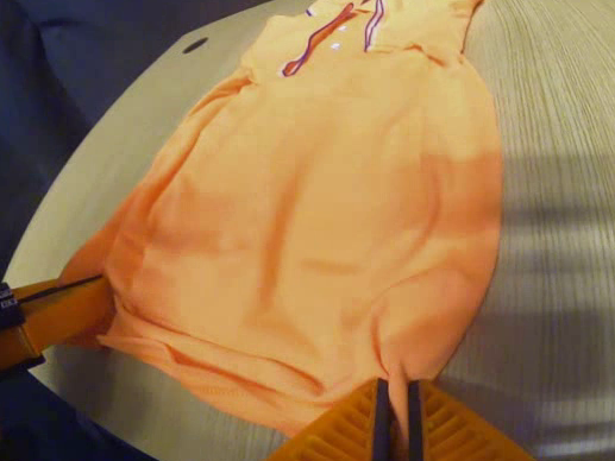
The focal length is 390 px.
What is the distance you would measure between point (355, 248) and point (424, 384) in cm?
8.5

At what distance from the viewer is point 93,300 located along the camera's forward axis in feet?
0.769

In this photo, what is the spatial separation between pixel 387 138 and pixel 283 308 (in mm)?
128

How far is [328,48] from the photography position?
0.332 m

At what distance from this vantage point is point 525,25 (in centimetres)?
25.9

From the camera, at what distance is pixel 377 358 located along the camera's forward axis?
146 mm

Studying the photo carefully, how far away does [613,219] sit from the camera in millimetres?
138

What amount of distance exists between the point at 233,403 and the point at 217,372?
0.020m

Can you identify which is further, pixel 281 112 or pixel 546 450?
pixel 281 112

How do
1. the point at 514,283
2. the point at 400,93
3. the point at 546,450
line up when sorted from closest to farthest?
1. the point at 546,450
2. the point at 514,283
3. the point at 400,93

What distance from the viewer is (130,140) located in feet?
1.434

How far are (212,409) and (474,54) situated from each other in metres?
0.334

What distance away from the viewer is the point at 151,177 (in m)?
0.303

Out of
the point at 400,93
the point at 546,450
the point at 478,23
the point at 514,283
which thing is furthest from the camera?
the point at 478,23

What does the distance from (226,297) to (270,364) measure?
0.171 feet

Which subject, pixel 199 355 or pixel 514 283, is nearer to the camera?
pixel 514 283

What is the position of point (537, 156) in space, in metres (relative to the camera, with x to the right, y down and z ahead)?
(0.123, -0.047, 0.178)

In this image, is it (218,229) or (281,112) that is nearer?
(218,229)

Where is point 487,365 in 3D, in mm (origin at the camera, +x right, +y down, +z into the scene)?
(70, 63, 133)

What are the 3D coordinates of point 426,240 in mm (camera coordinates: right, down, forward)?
(56, 5, 173)

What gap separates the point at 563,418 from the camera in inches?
4.13

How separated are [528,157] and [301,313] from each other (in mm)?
153

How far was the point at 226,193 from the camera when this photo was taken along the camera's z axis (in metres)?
0.254
